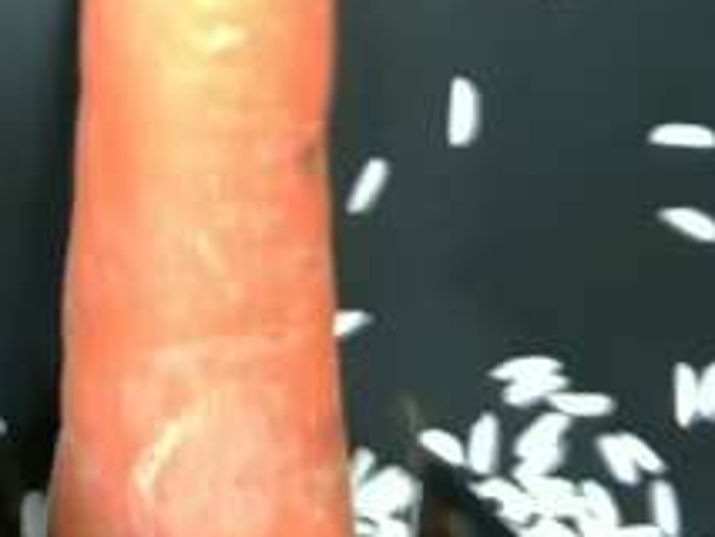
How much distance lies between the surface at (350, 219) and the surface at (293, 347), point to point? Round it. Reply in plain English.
I'd say 3cm.
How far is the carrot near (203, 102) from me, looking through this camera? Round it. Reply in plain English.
8cm or so.
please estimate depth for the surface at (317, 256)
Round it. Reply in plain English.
That's 9cm.
